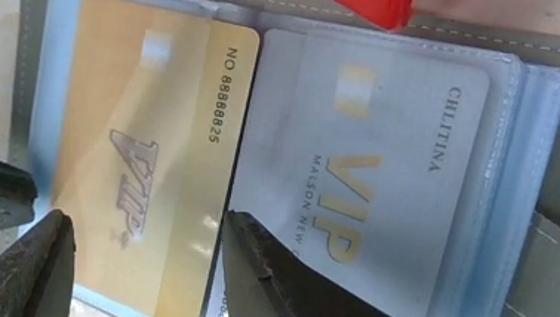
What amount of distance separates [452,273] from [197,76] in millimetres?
75

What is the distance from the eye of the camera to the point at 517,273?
0.478 feet

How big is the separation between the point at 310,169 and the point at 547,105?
51mm

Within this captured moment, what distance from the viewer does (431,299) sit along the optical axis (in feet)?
0.485

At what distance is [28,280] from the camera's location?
0.097 meters

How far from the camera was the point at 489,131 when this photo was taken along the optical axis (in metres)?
0.139

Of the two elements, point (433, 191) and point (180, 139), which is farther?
point (180, 139)

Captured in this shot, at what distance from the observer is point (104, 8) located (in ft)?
0.559

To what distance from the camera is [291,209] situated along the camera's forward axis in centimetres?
15.9

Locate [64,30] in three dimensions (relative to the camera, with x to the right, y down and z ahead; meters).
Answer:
(-0.062, -0.037, 0.177)

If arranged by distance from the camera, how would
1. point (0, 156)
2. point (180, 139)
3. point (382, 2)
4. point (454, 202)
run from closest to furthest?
point (382, 2) → point (454, 202) → point (180, 139) → point (0, 156)

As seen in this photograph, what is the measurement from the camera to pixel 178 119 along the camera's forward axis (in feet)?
0.549

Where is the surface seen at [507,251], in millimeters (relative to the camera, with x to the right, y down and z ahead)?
(46, 19, 142)

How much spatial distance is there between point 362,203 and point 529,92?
41 millimetres

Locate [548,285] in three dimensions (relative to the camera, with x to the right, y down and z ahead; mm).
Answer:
(55, 26, 146)

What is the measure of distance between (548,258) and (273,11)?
3.31 inches

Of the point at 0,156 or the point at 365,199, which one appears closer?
the point at 365,199

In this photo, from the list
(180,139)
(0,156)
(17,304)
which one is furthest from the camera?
(0,156)

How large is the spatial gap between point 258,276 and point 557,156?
0.078 metres

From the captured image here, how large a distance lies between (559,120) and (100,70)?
112 mm

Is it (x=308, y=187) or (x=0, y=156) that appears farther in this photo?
(x=0, y=156)

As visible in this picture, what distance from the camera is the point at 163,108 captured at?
0.552ft

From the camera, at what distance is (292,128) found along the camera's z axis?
0.158 meters
